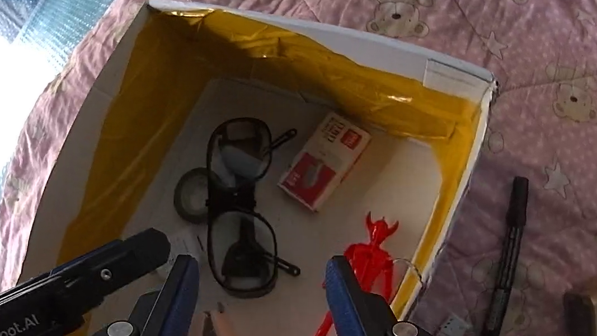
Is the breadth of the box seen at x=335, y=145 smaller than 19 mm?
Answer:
no
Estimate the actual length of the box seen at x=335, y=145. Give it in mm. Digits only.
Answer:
69
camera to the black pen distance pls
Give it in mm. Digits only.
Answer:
191
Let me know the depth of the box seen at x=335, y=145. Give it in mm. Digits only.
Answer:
246
